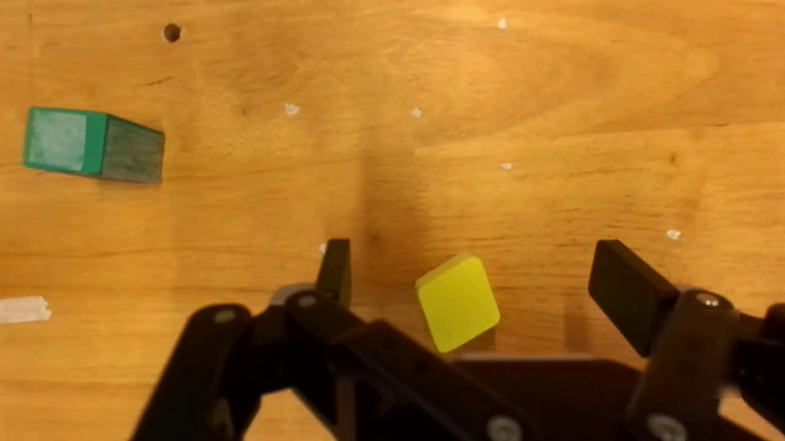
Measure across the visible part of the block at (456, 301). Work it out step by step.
Physical size ≈ 3.0 cm
Endpoints: (424, 314), (491, 289)
Size in the image = √((491 − 424)² + (314 − 289)²) = 72 px
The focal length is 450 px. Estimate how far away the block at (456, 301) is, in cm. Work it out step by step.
Distance from the camera = focal length × physical size / size in the image = 450 × 3.0 / 72 = 18.8 cm
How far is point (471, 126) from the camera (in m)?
0.217
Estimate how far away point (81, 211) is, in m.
0.237
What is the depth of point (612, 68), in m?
0.211
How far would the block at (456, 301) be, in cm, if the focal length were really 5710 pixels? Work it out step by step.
Distance from the camera = focal length × physical size / size in the image = 5710 × 3.0 / 72 = 237.9 cm
